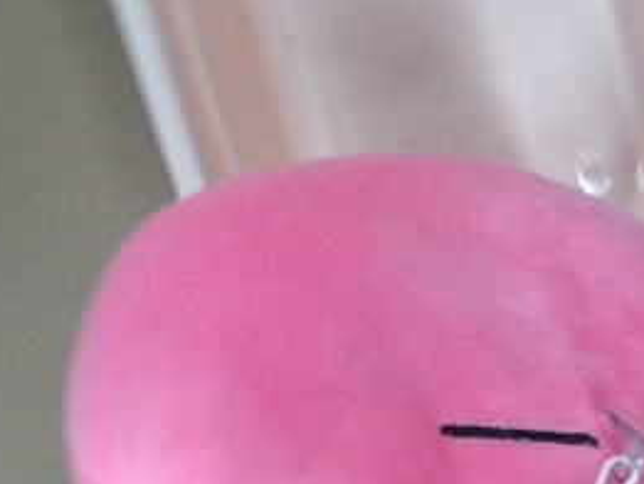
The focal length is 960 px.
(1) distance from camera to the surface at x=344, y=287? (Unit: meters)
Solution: 0.205 m
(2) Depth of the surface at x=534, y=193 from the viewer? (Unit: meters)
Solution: 0.233 m
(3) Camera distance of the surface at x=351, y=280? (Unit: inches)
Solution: 8.1 in
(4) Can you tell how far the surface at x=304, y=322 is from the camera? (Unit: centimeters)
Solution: 20.3 cm
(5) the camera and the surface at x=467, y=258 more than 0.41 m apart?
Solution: no
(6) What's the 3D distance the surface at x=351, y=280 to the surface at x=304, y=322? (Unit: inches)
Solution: 0.5 in
